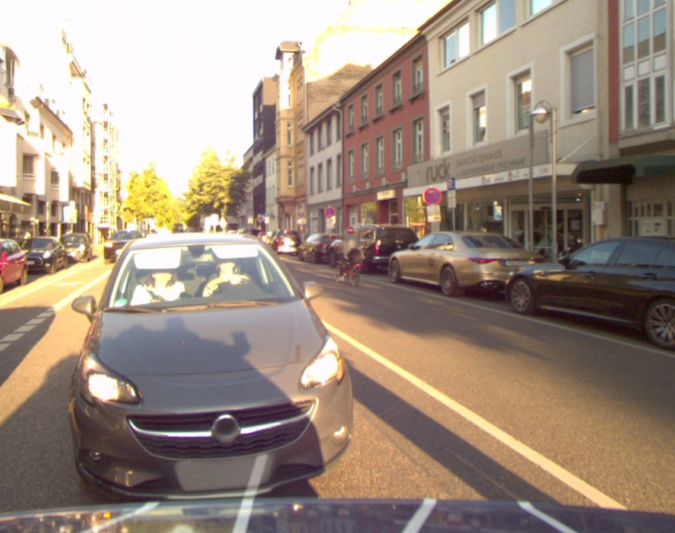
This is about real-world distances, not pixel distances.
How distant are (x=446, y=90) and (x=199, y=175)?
4728 centimetres

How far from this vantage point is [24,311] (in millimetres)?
10568

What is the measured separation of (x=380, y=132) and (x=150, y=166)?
43.2 metres

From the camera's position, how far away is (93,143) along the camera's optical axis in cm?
5732

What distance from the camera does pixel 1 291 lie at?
12.8m

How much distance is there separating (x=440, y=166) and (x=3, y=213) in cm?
2271

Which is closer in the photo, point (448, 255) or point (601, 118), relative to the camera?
point (448, 255)

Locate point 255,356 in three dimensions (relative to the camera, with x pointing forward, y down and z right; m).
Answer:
(3.18, 0.53, -0.51)

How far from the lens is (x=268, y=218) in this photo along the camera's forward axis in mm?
51140

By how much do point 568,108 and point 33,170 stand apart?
31214 millimetres

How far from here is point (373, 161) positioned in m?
29.8

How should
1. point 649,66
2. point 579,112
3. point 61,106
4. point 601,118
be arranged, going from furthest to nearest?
point 61,106 → point 579,112 → point 601,118 → point 649,66

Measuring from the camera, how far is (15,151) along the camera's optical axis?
25.4 metres

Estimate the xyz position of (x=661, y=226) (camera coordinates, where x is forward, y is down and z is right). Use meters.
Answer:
(13.37, -0.95, 6.98)

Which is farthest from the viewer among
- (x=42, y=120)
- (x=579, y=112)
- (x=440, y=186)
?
(x=42, y=120)

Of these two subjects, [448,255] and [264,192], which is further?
[264,192]

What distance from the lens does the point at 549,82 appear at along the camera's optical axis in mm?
16404

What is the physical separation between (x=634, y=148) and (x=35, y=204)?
33.1 m

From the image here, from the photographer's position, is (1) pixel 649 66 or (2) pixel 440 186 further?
(2) pixel 440 186

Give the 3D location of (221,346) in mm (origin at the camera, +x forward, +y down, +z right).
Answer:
(3204, 476, -718)

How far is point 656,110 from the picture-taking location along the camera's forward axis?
14210 mm

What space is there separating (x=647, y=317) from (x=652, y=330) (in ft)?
0.55

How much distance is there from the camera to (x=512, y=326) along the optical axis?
976cm
